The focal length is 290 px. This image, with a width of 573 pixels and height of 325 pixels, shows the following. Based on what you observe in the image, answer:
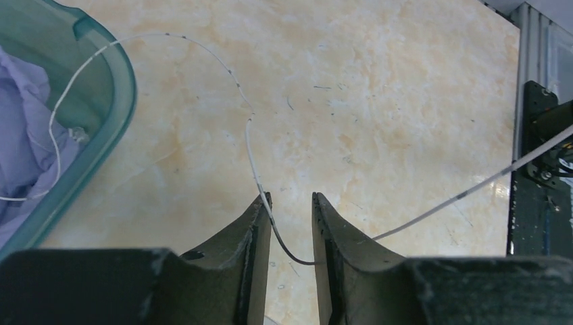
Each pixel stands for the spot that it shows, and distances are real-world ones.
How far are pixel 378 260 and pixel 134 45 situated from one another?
1.153ft

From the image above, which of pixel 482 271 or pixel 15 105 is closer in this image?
pixel 482 271

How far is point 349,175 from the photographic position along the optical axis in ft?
1.182

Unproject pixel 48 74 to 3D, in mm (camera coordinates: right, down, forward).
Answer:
(-221, -80, 263)

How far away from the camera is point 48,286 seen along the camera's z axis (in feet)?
0.106

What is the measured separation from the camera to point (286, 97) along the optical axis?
1.194 ft

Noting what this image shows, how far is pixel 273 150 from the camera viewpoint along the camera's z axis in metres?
0.338

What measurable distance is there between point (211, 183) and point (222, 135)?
0.183ft

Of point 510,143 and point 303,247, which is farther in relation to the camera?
point 510,143

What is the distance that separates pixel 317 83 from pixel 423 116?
171mm

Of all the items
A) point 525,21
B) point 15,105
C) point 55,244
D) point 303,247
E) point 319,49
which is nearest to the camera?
point 15,105

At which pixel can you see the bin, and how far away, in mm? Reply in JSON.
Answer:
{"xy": [121, 95], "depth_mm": 219}

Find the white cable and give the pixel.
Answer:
(247, 139)

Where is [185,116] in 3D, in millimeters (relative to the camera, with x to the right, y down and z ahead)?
(-115, -50, 316)

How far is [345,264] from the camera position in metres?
0.068

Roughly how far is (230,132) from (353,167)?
0.155 m

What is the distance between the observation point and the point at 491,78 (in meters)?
0.509

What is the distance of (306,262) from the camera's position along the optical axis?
0.312 meters

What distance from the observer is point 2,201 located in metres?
0.211
